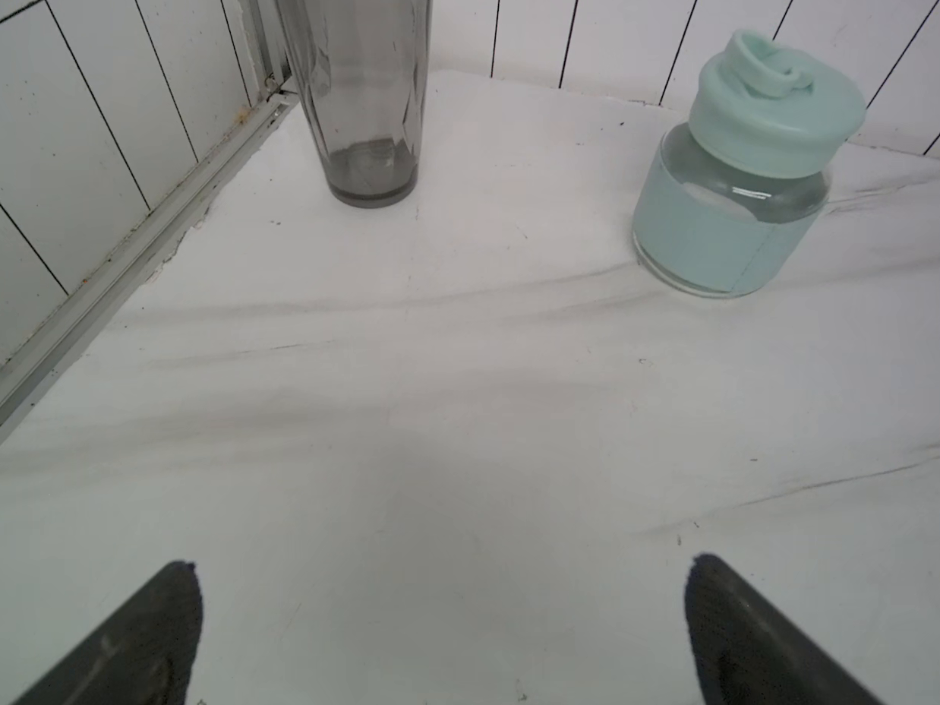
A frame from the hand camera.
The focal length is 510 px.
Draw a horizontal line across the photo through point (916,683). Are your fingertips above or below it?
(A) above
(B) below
(A) above
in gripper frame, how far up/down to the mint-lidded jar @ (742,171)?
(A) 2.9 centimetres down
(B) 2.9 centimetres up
(B) 2.9 centimetres up
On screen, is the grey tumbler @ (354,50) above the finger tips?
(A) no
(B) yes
(B) yes
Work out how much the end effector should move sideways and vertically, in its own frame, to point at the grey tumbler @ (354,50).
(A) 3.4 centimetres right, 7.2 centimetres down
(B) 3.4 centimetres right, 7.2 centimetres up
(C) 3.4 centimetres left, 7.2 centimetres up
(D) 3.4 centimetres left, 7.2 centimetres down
(C) 3.4 centimetres left, 7.2 centimetres up
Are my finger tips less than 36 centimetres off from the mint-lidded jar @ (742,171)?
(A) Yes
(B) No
(A) Yes
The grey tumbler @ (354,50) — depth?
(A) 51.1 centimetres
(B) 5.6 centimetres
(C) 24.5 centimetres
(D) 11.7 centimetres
(C) 24.5 centimetres
